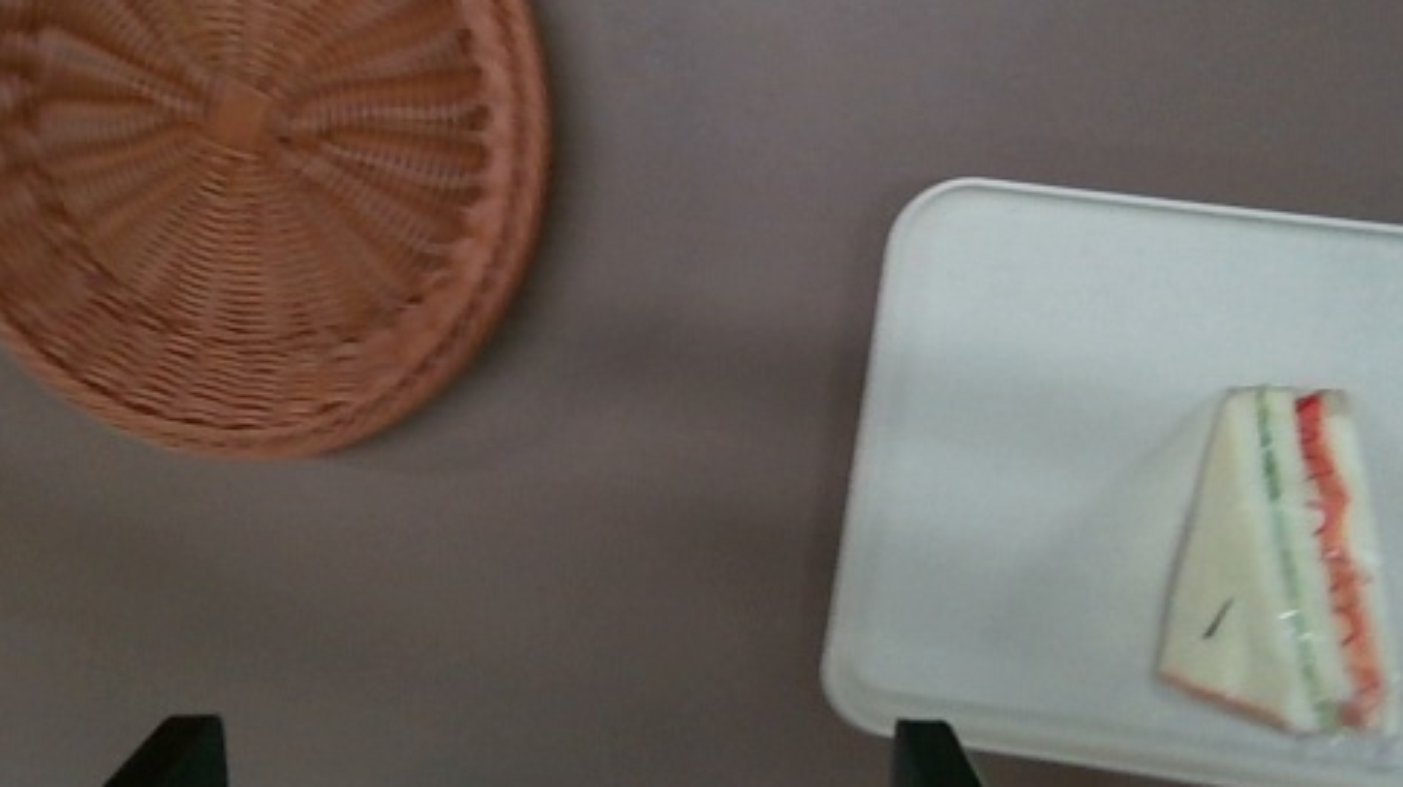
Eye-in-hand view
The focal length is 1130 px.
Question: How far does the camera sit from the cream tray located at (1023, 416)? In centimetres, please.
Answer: 50.2

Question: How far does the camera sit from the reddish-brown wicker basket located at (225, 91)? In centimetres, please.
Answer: 50.6

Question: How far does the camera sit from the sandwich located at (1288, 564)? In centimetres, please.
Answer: 44.0

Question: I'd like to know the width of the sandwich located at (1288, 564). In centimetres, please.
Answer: 7.9

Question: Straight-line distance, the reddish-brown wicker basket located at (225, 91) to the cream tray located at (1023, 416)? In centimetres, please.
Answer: 38.7

